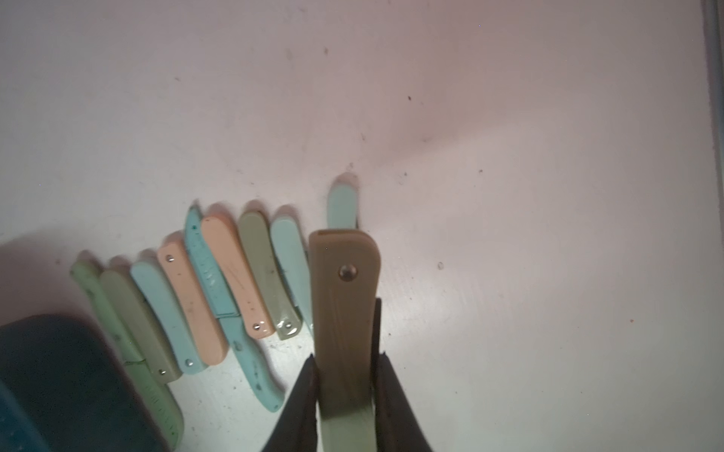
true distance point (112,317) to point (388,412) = 24 centimetres
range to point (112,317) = 20 centimetres
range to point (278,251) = 19 centimetres
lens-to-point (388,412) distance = 7 centimetres
